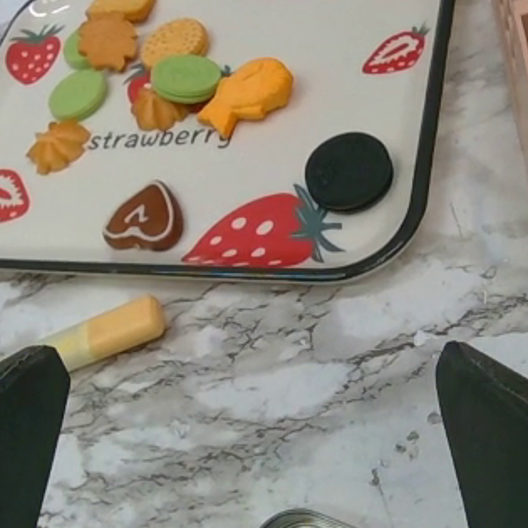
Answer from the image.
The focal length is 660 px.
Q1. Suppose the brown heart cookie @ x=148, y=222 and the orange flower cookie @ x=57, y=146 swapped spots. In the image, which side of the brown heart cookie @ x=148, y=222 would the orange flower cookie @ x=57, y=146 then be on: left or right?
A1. right

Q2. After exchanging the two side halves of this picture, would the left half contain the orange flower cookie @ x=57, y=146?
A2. no

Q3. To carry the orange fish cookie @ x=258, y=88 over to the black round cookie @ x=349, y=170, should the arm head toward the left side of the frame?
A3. no

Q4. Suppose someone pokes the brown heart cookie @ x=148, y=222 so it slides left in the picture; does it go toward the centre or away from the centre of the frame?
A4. away from the centre

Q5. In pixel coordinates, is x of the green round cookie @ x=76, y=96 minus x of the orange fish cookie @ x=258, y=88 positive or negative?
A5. negative

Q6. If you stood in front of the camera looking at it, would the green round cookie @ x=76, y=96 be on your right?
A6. yes

